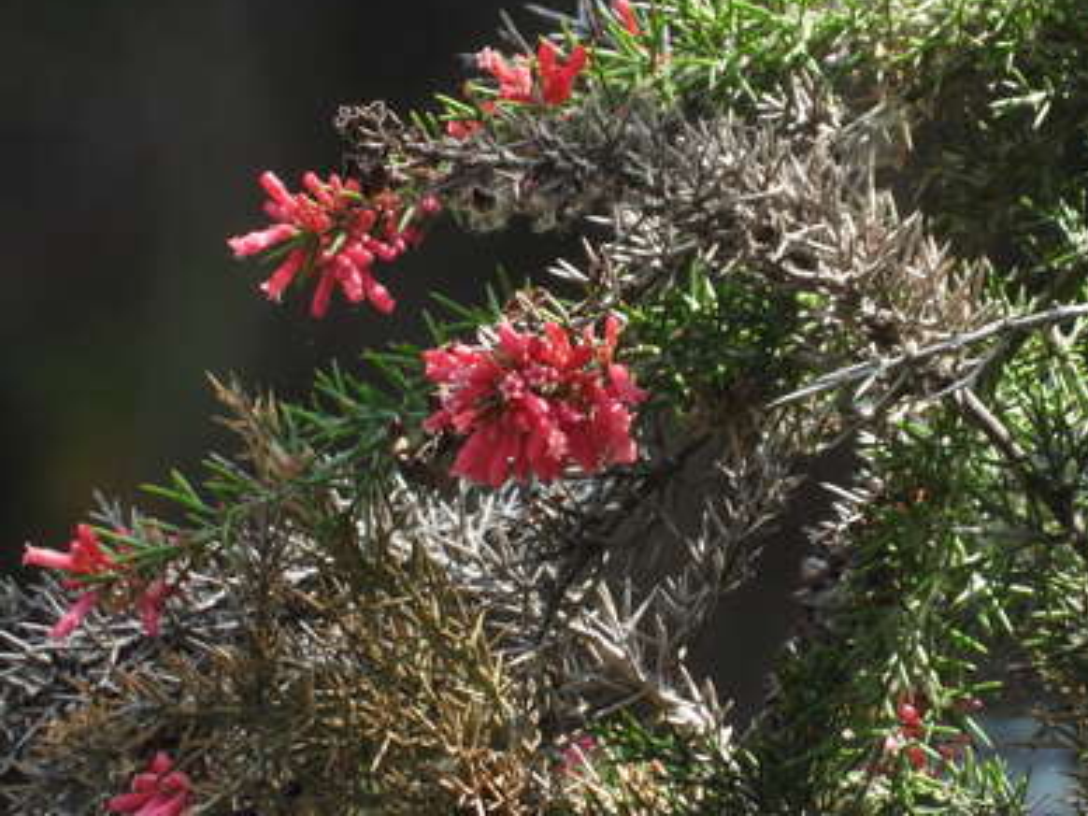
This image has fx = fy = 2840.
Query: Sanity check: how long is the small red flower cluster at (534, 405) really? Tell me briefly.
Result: 1.6 in, roughly.
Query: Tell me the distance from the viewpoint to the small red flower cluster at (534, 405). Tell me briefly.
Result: 20.4 in from the camera.
